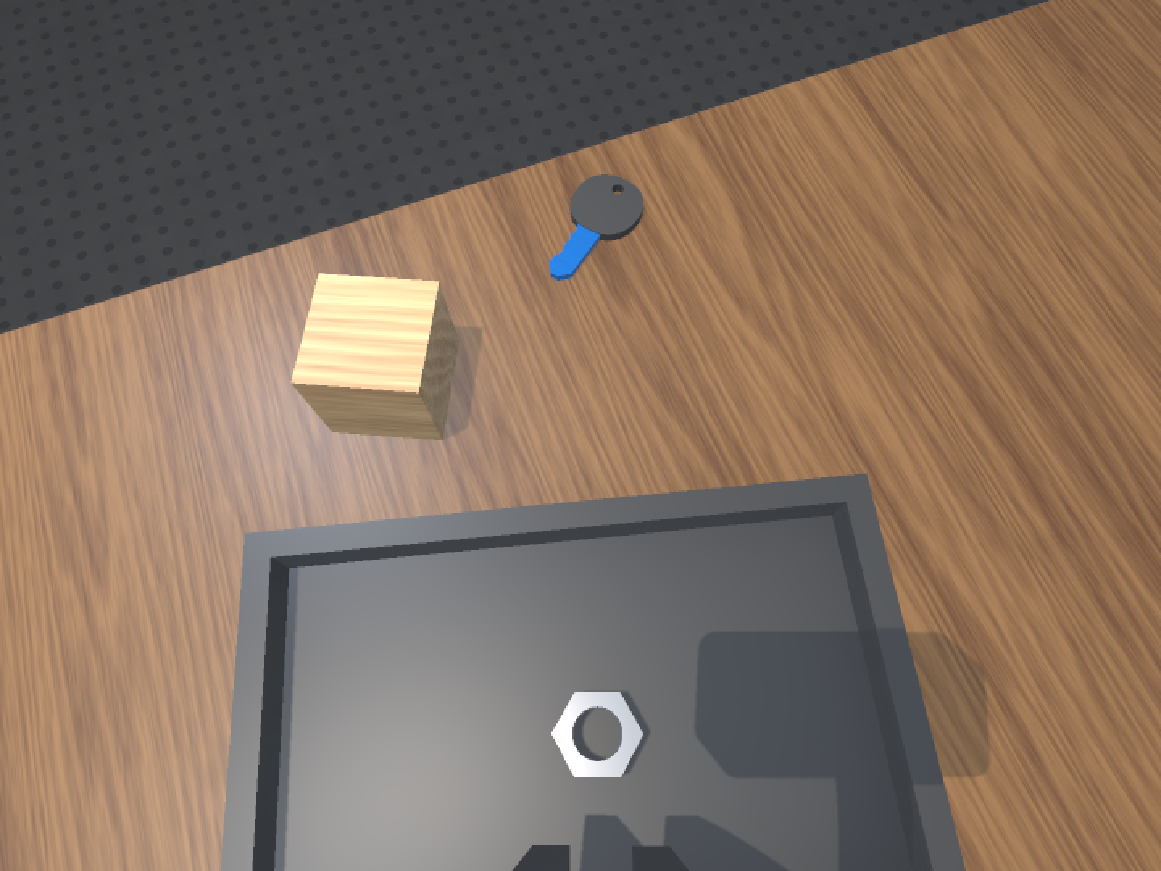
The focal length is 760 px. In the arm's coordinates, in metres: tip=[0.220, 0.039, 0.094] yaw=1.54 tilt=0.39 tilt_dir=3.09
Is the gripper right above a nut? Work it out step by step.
Nut: at (626, 734)
Spot straight below the gripper: (599, 845)
Error right in the picture ≈ 0.006 m
Error up in the picture ≈ 0.025 m
Picture right, in the arm's axes = (cos(yaw), sin(yaw)) = (cos(1.54), sin(1.54)) = (0.031, 1.000)
Picture up, in the arm's axes = (-sin(yaw), cos(yaw)) = (-1.000, 0.031)
Move = error right × picture right + error up × picture up = 0.006 × (0.031, 1.000) + 0.025 × (-1.000, 0.031) = (-0.025, 0.007) m
Target = tip + move = (0.220, 0.039) + (-0.025, 0.007) = (0.195, 0.046) m
Length of the move = √((-0.025)² + 0.007²) = 0.026 m
Lined up (within 0.02 m)? 0.026 ≥ 0.02, so no
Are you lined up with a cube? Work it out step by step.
Cube: at (378, 357)
Spot straight below the gripper: (599, 845)
Error right in the picture ≈ -0.058 m
Error up in the picture ≈ 0.117 m
Picture right, in the arm's axes = (cos(yaw), sin(yaw)) = (cos(1.54), sin(1.54)) = (0.031, 1.000)
Picture up, in the arm's axes = (-sin(yaw), cos(yaw)) = (-1.000, 0.031)
Move = error right × picture right + error up × picture up = -0.058 × (0.031, 1.000) + 0.117 × (-1.000, 0.031) = (-0.119, -0.054) m
Target = tip + move = (0.220, 0.039) + (-0.119, -0.054) = (0.101, -0.015) m
Length of the move = √((-0.119)² + (-0.054)²) = 0.131 m
Lined up (within 0.02 m)? 0.131 ≥ 0.02, so no
